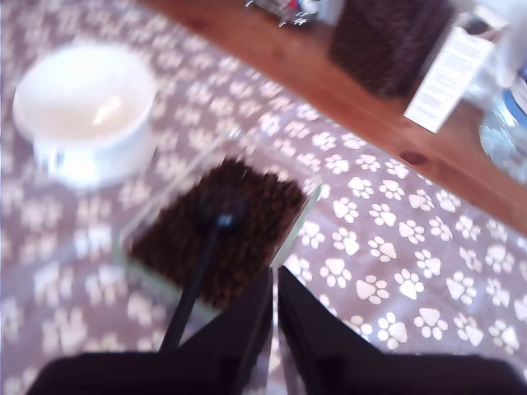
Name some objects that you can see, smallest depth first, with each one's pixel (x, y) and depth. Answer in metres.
1. black spoon: [221, 209]; 0.310 m
2. white bowl: [84, 111]; 0.385 m
3. clear rectangular container: [235, 143]; 0.457 m
4. white paper box: [468, 44]; 0.467 m
5. clear plastic bottle: [503, 131]; 0.526 m
6. dark brown container: [384, 45]; 0.542 m

